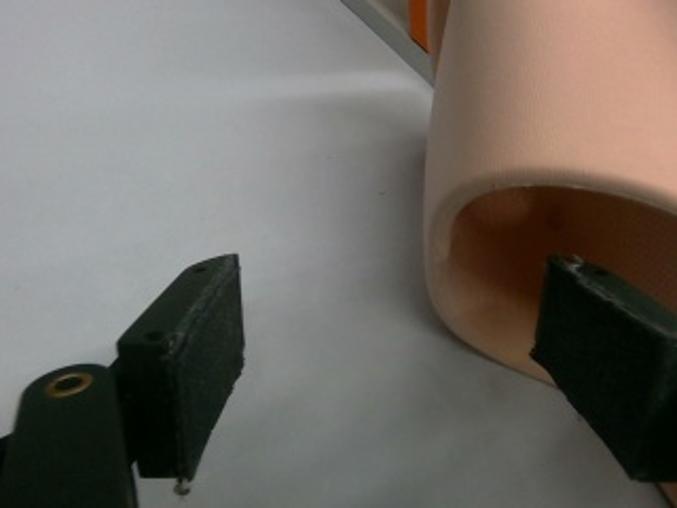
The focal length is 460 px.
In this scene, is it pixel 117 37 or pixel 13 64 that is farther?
pixel 117 37

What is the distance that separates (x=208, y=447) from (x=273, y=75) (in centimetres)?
17.6

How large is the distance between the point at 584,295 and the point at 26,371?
4.94 inches

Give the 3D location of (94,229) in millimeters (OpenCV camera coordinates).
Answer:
(-75, -7, 143)

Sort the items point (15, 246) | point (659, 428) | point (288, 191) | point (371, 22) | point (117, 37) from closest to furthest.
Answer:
point (659, 428) < point (15, 246) < point (288, 191) < point (117, 37) < point (371, 22)

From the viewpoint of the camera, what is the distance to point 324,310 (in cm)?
14.2

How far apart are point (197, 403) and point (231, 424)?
4.6cm

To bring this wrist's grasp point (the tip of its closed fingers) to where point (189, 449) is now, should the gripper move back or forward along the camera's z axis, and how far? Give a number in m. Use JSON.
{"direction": "back", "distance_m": 0.044}

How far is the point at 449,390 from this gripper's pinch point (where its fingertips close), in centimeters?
4.3

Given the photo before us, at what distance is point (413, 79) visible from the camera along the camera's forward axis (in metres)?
0.254

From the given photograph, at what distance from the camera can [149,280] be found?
135 mm

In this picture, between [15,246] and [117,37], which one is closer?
[15,246]

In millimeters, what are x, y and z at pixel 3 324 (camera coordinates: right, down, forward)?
(-85, 18, 118)

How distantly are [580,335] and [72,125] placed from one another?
0.177 m

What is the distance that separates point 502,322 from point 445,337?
1.8cm

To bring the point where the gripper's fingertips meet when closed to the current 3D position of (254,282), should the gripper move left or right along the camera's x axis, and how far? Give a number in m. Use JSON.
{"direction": "left", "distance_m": 0.039}

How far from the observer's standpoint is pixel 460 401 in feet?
0.432

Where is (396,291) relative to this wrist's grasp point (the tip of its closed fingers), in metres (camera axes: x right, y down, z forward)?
(0.007, 0.005, 0.040)

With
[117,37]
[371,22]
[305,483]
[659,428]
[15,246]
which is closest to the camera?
[659,428]

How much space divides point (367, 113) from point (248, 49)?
72 mm

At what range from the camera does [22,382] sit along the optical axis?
0.362ft

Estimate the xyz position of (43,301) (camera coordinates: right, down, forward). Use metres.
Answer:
(-0.079, 0.013, 0.124)

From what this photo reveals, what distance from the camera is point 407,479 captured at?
0.115m

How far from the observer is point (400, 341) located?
5.54 inches

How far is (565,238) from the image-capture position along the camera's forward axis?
16.2cm

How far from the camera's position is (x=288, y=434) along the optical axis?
0.379 ft

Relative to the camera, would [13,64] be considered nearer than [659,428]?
No
